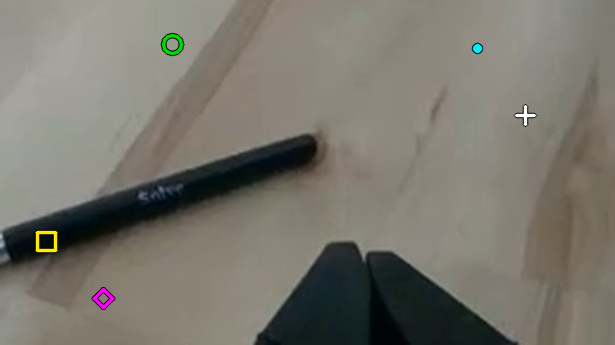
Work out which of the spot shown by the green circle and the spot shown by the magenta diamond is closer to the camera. In the comparison between the spot shown by the green circle and the spot shown by the magenta diamond, the closer to the camera is the spot shown by the magenta diamond.
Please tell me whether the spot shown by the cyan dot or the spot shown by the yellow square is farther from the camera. Looking at the spot shown by the cyan dot and the spot shown by the yellow square, the one further back is the spot shown by the cyan dot.
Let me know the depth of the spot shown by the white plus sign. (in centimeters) The spot shown by the white plus sign lies at roughly 22 centimetres from the camera.
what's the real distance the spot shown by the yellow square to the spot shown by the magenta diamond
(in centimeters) distance from the spot shown by the yellow square to the spot shown by the magenta diamond is roughly 2 centimetres
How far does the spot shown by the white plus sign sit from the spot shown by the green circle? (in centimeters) Measured in 3D, the distance from the spot shown by the green circle to the spot shown by the white plus sign is 11 centimetres.
